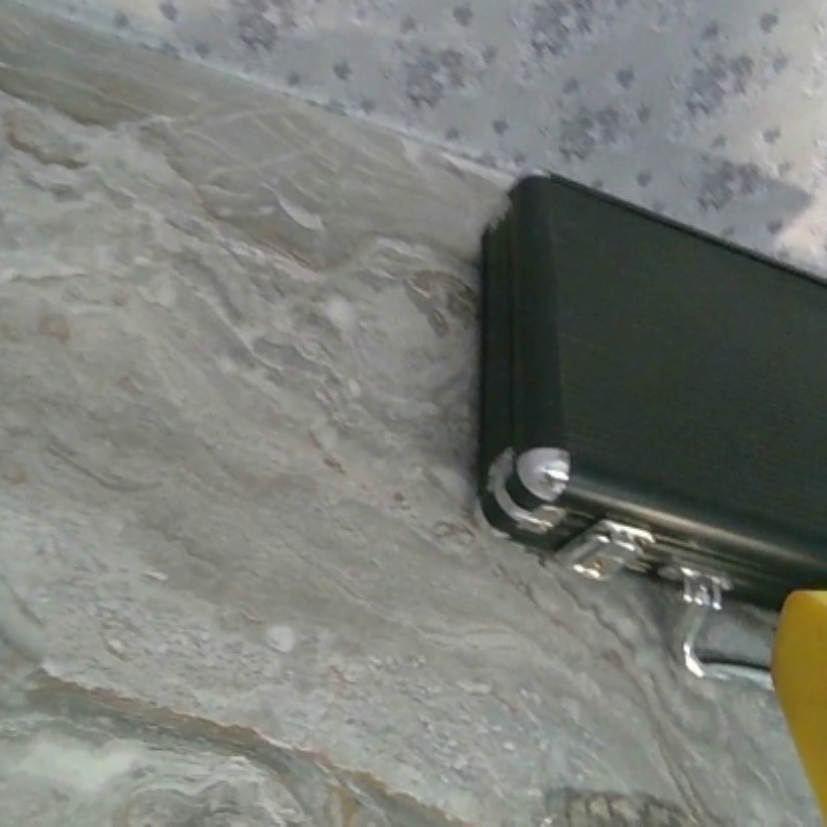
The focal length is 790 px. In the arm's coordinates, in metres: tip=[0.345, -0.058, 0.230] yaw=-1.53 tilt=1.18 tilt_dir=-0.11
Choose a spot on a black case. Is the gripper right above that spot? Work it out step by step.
Black case: pixel (775, 432)
Going straight down, the gripper lands: below the image
Gap right in the image ≈ 0.258 m
Gap up in the image ≈ 0.181 m
Image right, in the arm's axes = (cos(yaw), sin(yaw)) = (cos(-1.53), sin(-1.53)) = (0.041, -0.999)
Image up, in the arm's axes = (-sin(yaw), cos(yaw)) = (0.999, 0.041)
Move = gap right * image right + gap up * image up = 0.258 * (0.041, -0.999) + 0.181 * (0.999, 0.041) = (0.191, -0.250) m
New position = tip + move = (0.345, -0.058) + (0.191, -0.250) = (0.536, -0.308) m
Length of the move = sqrt(0.191^2 + (-0.250)^2) = 0.315 m
Lined up (within 0.02 m)? 0.315 >= 0.02, so no
